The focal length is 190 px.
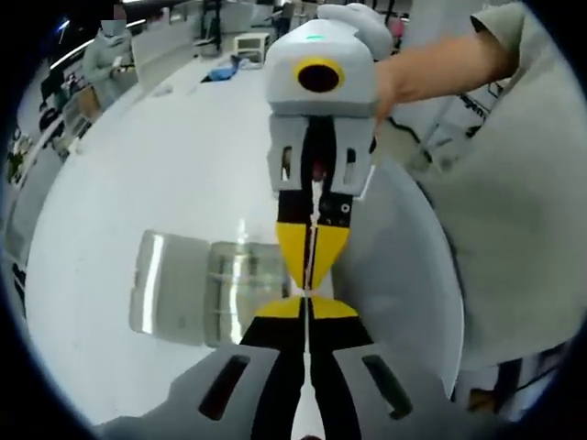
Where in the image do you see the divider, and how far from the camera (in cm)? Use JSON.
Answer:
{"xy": [248, 291], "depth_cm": 28.9}

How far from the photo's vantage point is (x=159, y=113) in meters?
0.531

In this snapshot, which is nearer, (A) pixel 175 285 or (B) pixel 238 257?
(A) pixel 175 285

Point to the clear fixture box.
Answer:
(207, 289)

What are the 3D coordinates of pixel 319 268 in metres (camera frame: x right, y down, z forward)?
(0.012, 0.036, 0.124)

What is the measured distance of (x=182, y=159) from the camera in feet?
1.374

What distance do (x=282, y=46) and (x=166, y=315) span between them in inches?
12.80

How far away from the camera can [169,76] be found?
76.6 centimetres

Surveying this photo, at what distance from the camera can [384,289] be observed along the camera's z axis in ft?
0.907

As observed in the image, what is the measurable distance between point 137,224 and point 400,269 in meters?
0.515

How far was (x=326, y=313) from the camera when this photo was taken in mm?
85

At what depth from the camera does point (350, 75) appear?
87 millimetres

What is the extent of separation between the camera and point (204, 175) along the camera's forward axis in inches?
15.76

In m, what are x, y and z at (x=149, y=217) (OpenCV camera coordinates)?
(-0.324, 0.010, 0.322)

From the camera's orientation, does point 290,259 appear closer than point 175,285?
Yes

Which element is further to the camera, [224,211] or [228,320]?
[224,211]

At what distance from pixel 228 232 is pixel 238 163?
17.9 centimetres

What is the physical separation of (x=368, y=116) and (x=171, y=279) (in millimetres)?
317

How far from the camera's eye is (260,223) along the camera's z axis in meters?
0.360
